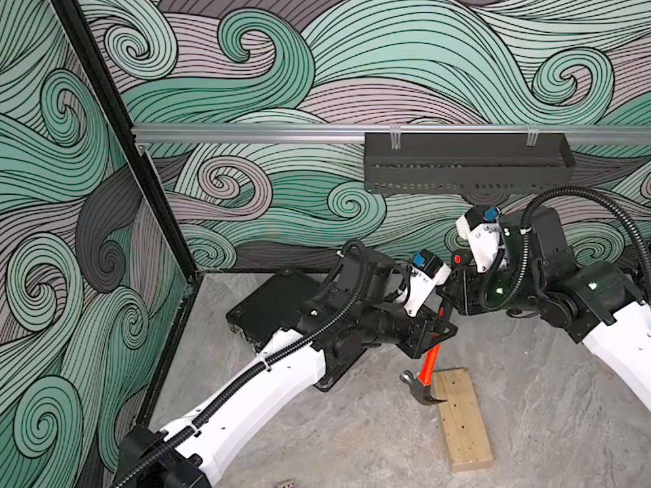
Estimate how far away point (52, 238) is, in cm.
77.9
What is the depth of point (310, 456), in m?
0.919
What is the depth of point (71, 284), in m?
0.827
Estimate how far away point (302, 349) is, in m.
0.528
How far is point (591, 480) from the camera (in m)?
0.886
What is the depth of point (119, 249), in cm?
97.1
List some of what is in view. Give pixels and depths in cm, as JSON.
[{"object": "wooden block with nails", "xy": [468, 444], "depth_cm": 89.1}]
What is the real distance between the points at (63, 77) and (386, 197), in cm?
63.9
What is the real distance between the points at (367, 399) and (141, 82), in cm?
75.8
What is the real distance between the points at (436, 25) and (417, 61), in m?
0.068
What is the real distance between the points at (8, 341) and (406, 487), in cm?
67.5
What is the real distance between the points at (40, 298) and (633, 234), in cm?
84.8
